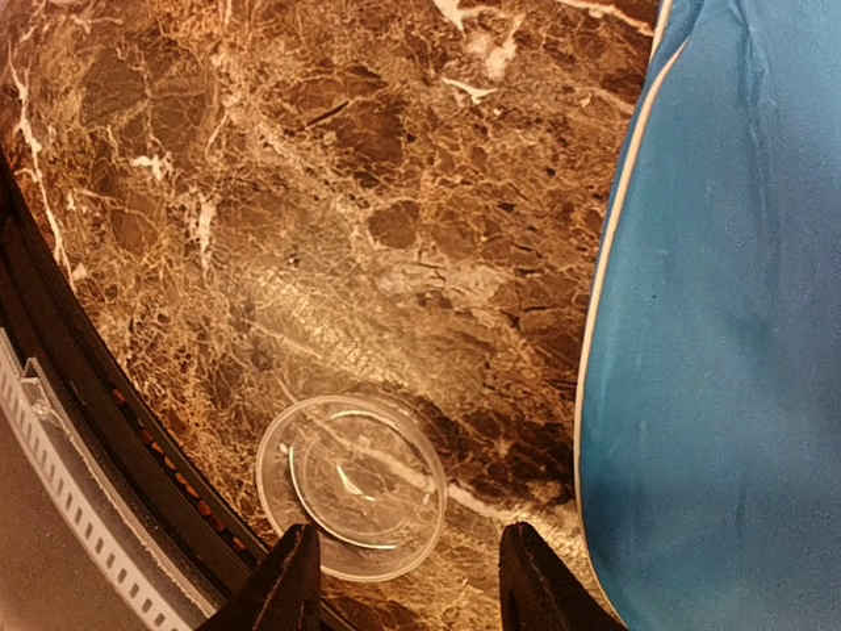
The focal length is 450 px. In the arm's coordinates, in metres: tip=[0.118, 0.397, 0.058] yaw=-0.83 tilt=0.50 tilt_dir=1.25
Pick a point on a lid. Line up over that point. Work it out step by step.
Lid: at (348, 467)
Where the gripper would land: (447, 476)
Gap right in the image ≈ -0.035 m
Gap up in the image ≈ -0.001 m
Image right, in the arm's axes = (cos(yaw), sin(yaw)) = (cos(-0.83), sin(-0.83)) = (0.675, -0.738)
Image up, in the arm's axes = (-sin(yaw), cos(yaw)) = (0.738, 0.675)
Move = gap right × image right + gap up × image up = -0.035 × (0.675, -0.738) + (-0.001) × (0.738, 0.675) = (-0.024, 0.025) m
Goal = tip + move = (0.118, 0.397) + (-0.024, 0.025) = (0.094, 0.422) m
Distance to move = √((-0.024)² + 0.025²) = 0.035 m
Already lined up (within 0.02 m)? 0.035 ≥ 0.02, so no
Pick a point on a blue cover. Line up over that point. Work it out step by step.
Blue cover: at (707, 417)
Where the gripper would land: (447, 476)
Gap right in the image ≈ 0.078 m
Gap up in the image ≈ 0.023 m
Image right, in the arm's axes = (cos(yaw), sin(yaw)) = (cos(-0.83), sin(-0.83)) = (0.675, -0.738)
Image up, in the arm's axes = (-sin(yaw), cos(yaw)) = (0.738, 0.675)
Move = gap right × image right + gap up × image up = 0.078 × (0.675, -0.738) + 0.023 × (0.738, 0.675) = (0.070, -0.042) m
Goal = tip + move = (0.118, 0.397) + (0.070, -0.042) = (0.188, 0.355) m
Distance to move = √(0.070² + (-0.042)²) = 0.082 m
Already lined up (within 0.02 m)? 0.082 ≥ 0.02, so no
